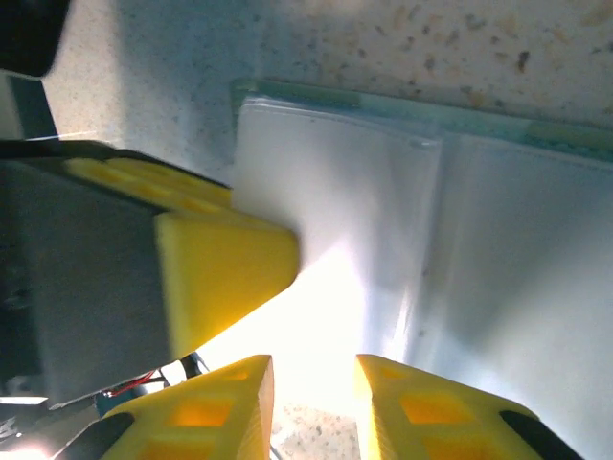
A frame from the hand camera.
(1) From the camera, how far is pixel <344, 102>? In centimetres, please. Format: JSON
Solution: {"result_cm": 10.7}
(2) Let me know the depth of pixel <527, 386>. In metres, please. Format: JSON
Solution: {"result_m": 0.084}
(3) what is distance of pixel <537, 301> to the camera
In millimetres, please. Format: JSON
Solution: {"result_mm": 77}
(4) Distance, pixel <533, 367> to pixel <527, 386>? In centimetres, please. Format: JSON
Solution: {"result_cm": 0.6}
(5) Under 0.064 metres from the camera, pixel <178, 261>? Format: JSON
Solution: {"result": false}
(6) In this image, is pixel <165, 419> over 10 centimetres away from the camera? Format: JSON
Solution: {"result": false}
